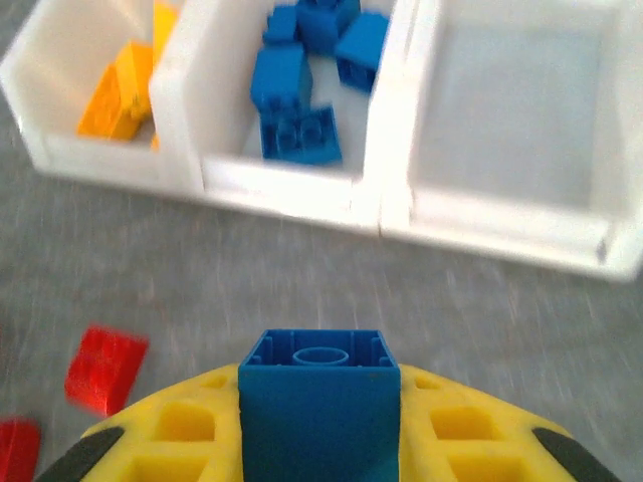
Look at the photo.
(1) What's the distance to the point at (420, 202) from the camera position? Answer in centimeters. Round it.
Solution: ~20 centimeters
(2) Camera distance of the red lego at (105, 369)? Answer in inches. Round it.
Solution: ~9 inches
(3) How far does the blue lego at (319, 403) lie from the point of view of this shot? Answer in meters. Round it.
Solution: ~0.07 meters
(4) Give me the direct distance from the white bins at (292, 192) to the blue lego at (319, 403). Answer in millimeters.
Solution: ~156 millimeters
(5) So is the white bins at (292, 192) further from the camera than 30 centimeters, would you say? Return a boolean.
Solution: false
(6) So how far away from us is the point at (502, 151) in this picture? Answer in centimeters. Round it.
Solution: ~24 centimeters
